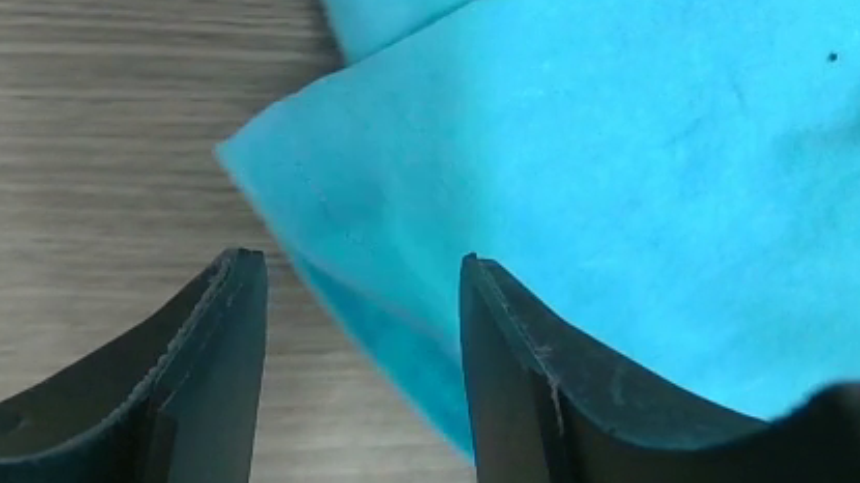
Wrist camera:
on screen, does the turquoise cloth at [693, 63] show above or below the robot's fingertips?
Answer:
Above
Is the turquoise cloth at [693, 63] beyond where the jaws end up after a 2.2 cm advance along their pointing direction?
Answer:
Yes
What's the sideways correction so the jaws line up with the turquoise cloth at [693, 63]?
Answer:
7.4 cm right
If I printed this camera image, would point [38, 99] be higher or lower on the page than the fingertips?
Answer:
Higher
